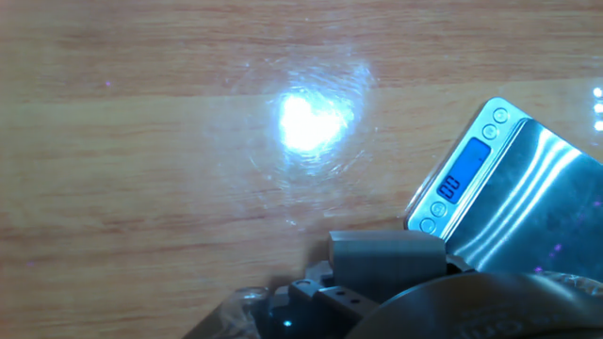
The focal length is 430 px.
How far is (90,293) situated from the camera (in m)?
0.285

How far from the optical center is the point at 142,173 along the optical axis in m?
0.287

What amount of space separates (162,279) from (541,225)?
247 mm

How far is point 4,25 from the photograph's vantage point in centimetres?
28.9

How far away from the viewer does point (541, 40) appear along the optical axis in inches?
11.31

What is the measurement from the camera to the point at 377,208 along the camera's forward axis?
28.5 cm

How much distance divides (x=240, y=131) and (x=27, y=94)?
0.146 meters

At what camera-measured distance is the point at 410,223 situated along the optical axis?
27.3cm

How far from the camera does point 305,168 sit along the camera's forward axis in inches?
11.27

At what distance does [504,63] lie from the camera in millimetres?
287

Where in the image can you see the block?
[386,256]

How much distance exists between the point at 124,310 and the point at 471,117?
0.866 feet

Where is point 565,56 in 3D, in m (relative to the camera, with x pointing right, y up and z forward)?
(0.173, 0.078, 0.287)

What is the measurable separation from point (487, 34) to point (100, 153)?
27.2 cm

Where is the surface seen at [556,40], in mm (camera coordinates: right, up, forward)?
(167, 88, 287)
